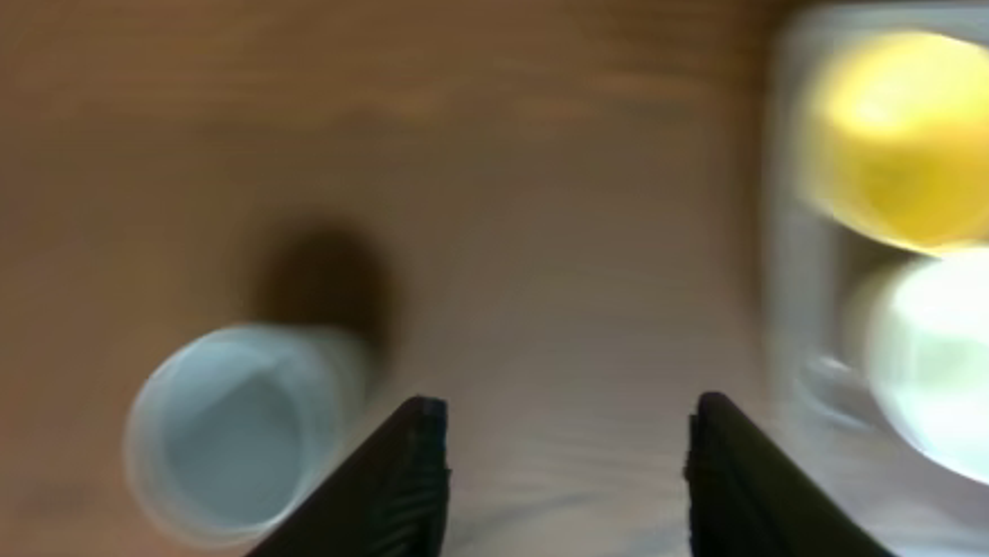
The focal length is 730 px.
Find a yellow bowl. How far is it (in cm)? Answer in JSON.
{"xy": [933, 152], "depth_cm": 28.3}
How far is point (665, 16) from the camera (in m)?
0.356
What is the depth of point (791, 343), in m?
0.337
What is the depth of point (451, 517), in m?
0.351
